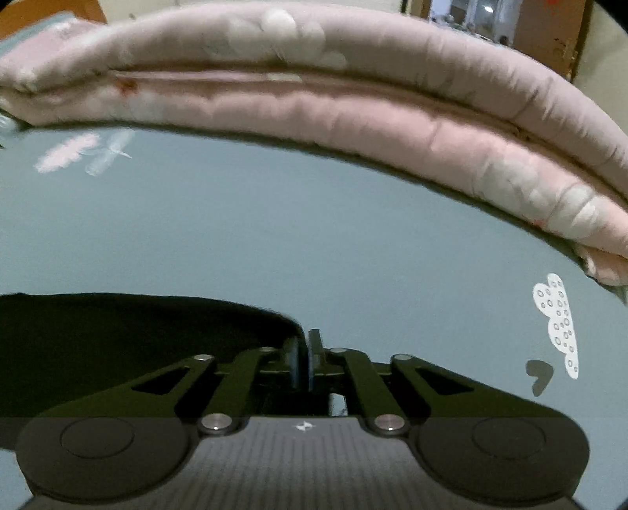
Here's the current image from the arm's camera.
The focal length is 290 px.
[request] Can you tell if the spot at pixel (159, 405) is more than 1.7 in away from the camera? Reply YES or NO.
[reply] YES.
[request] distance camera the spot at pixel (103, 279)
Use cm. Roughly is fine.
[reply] 23 cm.
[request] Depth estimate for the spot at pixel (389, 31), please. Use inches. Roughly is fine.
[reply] 9 in.
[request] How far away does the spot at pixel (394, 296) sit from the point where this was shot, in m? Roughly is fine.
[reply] 0.24 m.
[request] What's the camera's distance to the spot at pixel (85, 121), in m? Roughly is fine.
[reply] 0.44 m.
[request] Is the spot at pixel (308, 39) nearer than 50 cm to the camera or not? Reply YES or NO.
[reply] YES.
